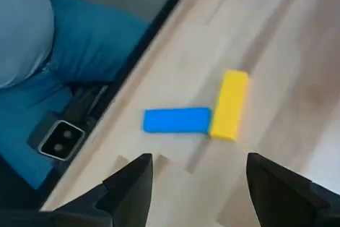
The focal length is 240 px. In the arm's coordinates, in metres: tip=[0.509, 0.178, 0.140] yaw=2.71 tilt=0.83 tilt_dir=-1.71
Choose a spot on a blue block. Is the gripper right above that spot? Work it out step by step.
Blue block: at (177, 120)
Spot straight below the gripper: (228, 199)
Error right in the image ≈ -0.045 m
Error up in the image ≈ 0.079 m
Image right, in the arm's axes = (cos(yaw), sin(yaw)) = (cos(2.71), sin(2.71)) = (-0.908, 0.418)
Image up, in the arm's axes = (-sin(yaw), cos(yaw)) = (-0.418, -0.908)
Move = error right · image right + error up · image up = -0.045 · (-0.908, 0.418) + 0.079 · (-0.418, -0.908) = (0.008, -0.091) m
Goal = tip + move = (0.509, 0.178) + (0.008, -0.091) = (0.517, 0.087) m
Distance to move = √(0.008² + (-0.091)²) = 0.091 m
Lined up (within 0.02 m)? 0.091 ≥ 0.02, so no
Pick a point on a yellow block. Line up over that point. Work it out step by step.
Yellow block: at (230, 104)
Spot straight below the gripper: (228, 199)
Error right in the image ≈ 0.012 m
Error up in the image ≈ 0.090 m
Image right, in the arm's axes = (cos(yaw), sin(yaw)) = (cos(2.71), sin(2.71)) = (-0.908, 0.418)
Image up, in the arm's axes = (-sin(yaw), cos(yaw)) = (-0.418, -0.908)
Move = error right · image right + error up · image up = 0.012 · (-0.908, 0.418) + 0.090 · (-0.418, -0.908) = (-0.049, -0.077) m
Goal = tip + move = (0.509, 0.178) + (-0.049, -0.077) = (0.460, 0.101) m
Distance to move = √((-0.049)² + (-0.077)²) = 0.091 m
Already lined up (within 0.02 m)? 0.091 ≥ 0.02, so no
